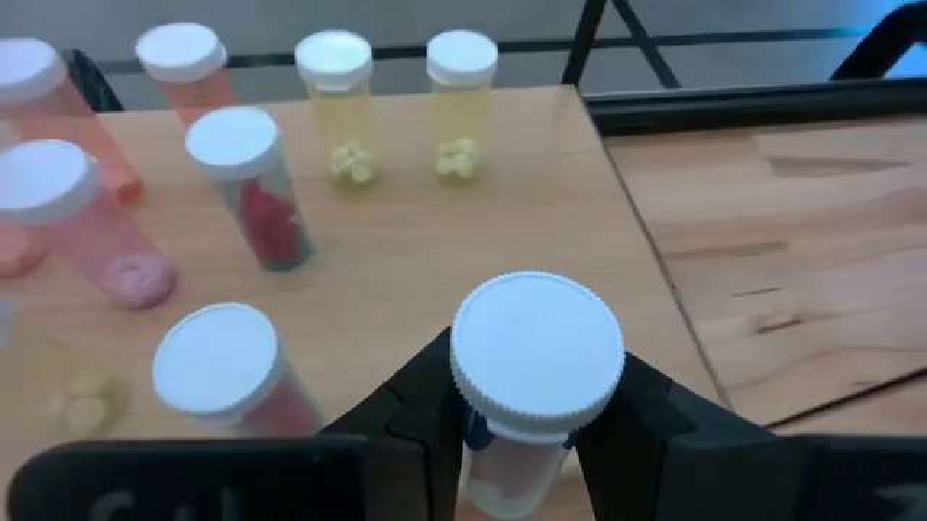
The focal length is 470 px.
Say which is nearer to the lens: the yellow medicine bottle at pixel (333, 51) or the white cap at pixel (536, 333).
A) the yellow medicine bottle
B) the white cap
B
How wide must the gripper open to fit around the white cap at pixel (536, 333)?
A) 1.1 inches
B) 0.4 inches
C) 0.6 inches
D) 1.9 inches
A
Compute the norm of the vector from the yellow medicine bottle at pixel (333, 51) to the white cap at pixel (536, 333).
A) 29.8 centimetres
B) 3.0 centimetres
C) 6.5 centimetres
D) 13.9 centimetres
D
